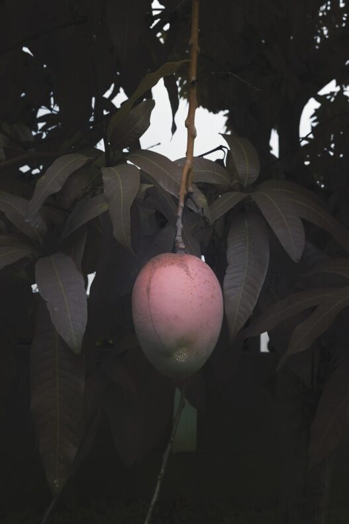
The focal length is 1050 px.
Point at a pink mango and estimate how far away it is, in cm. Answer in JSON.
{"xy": [177, 313], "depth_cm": 82.0}
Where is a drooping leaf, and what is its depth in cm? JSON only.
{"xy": [55, 399], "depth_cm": 105.1}
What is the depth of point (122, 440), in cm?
143.4
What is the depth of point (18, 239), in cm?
118.0
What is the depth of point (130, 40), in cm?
134.1
